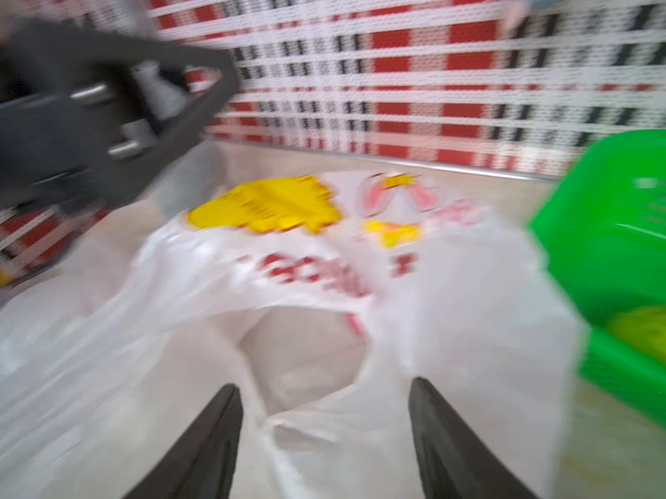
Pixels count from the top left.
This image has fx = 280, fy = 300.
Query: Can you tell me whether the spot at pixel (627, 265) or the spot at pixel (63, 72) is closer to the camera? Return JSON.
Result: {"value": "spot at pixel (63, 72)"}
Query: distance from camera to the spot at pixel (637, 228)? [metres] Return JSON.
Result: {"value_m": 0.340}
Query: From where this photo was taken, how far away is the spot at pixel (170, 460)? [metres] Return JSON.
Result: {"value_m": 0.061}
